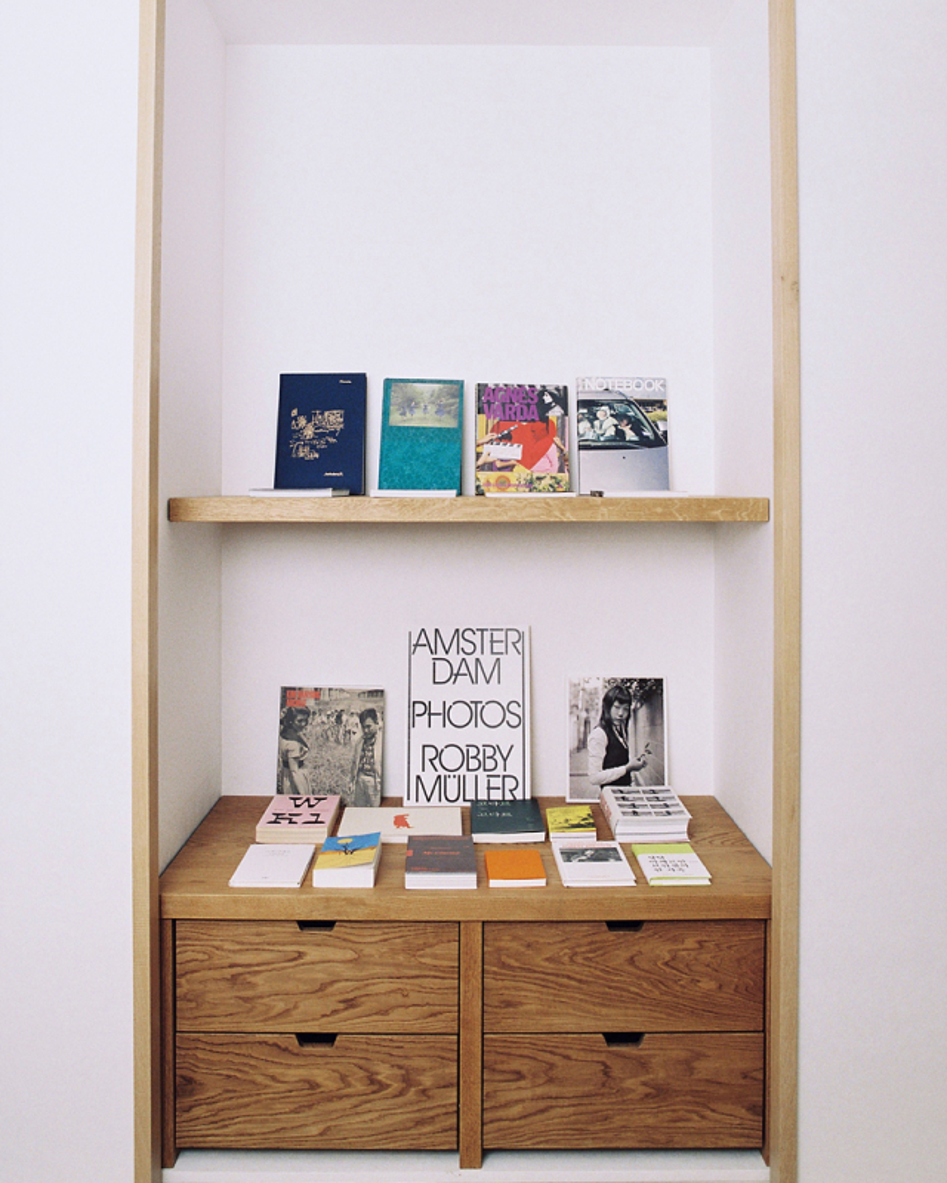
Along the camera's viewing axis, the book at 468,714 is 2.2 metres out.
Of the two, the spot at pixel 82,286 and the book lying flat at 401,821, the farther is the book lying flat at 401,821.
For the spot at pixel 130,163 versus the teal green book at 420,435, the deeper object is the teal green book at 420,435.
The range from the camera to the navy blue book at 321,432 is 2.2 metres.
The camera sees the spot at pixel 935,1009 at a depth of 1.8 metres.
